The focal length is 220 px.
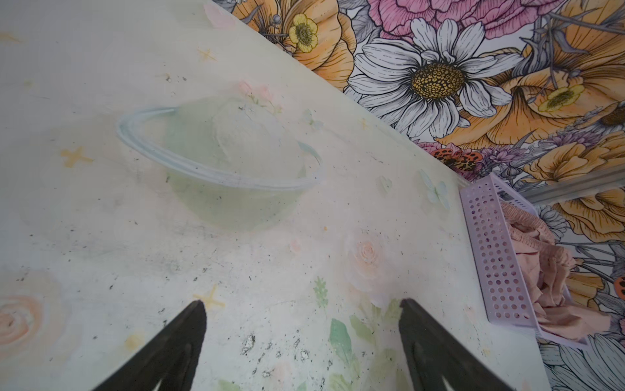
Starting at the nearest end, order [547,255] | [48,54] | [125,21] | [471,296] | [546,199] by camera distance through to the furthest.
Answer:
1. [48,54]
2. [125,21]
3. [471,296]
4. [547,255]
5. [546,199]

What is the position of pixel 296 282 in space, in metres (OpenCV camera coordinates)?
(-0.021, 0.103, 0.285)

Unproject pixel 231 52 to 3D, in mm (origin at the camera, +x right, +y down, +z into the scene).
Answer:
(-136, -223, 356)

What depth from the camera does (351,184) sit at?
40.5cm

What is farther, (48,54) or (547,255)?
(547,255)

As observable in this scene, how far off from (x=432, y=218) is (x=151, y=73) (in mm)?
569

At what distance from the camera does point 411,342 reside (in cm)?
9.0

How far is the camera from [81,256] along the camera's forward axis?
18.6cm

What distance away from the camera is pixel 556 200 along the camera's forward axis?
0.699m

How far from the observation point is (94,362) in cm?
17.2

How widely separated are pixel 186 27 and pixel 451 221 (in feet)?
2.146

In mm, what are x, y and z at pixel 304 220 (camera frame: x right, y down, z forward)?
(-12, 33, 323)

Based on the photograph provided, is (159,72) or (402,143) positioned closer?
(159,72)

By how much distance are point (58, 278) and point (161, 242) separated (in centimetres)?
7.3

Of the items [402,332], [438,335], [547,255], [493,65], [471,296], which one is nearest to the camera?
[438,335]

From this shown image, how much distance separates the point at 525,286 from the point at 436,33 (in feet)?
1.574

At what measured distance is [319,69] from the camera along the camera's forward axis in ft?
1.548

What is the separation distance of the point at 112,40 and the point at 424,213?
1.952 feet

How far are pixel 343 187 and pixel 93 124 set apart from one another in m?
0.334

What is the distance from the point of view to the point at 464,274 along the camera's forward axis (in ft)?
1.646

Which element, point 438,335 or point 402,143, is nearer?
point 438,335

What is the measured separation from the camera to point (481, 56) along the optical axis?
41.6 cm

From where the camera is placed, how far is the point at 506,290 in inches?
18.73
